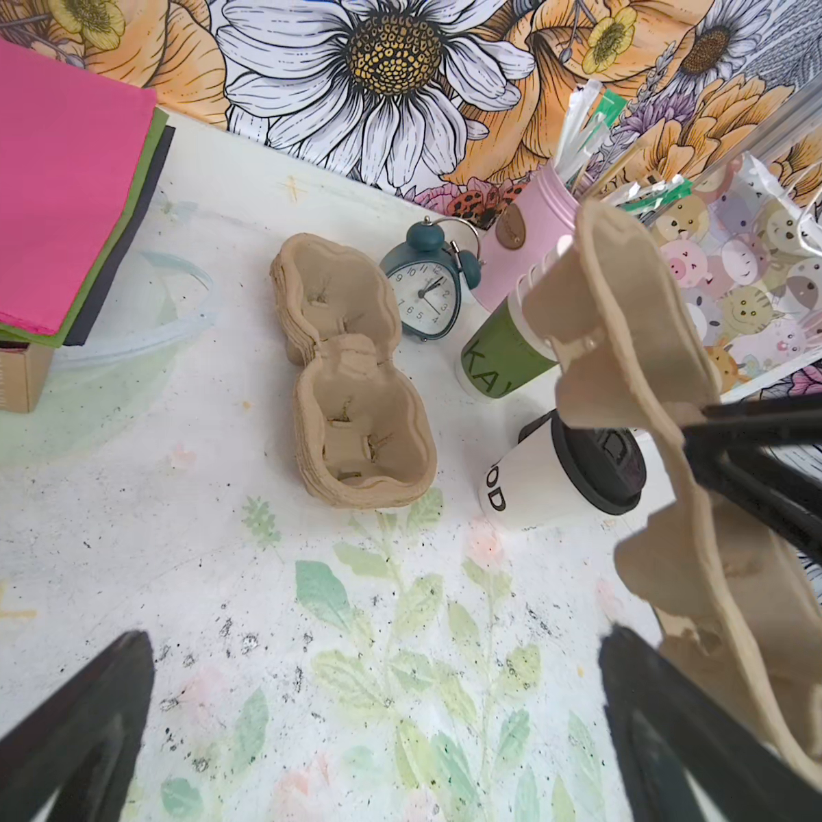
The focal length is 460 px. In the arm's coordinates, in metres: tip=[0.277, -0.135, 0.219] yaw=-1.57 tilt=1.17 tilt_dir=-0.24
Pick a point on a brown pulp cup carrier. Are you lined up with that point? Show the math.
Brown pulp cup carrier: at (366, 452)
Going straight down, the gripper lands at: (174, 724)
Error right in the image ≈ 0.095 m
Error up in the image ≈ 0.163 m
Image right, in the arm's axes = (cos(yaw), sin(yaw)) = (cos(-1.57), sin(-1.57)) = (0.001, -1.000)
Image up, in the arm's axes = (-sin(yaw), cos(yaw)) = (1.000, 0.001)
Move = error right · image right + error up · image up = 0.095 · (0.001, -1.000) + 0.163 · (1.000, 0.001) = (0.163, -0.095) m
Target = tip + move = (0.277, -0.135) + (0.163, -0.095) = (0.440, -0.230) m
Length of the move = √(0.163² + (-0.095)²) = 0.189 m
Lined up (within 0.02 m)? 0.189 ≥ 0.02, so no
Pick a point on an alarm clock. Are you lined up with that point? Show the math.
Alarm clock: at (425, 264)
Going straight down, the gripper lands at: (174, 724)
Error right in the image ≈ 0.127 m
Error up in the image ≈ 0.333 m
Image right, in the arm's axes = (cos(yaw), sin(yaw)) = (cos(-1.57), sin(-1.57)) = (0.001, -1.000)
Image up, in the arm's axes = (-sin(yaw), cos(yaw)) = (1.000, 0.001)
Move = error right · image right + error up · image up = 0.127 · (0.001, -1.000) + 0.333 · (1.000, 0.001) = (0.333, -0.127) m
Target = tip + move = (0.277, -0.135) + (0.333, -0.127) = (0.610, -0.262) m
Length of the move = √(0.333² + (-0.127)²) = 0.356 m
Lined up (within 0.02 m)? 0.356 ≥ 0.02, so no
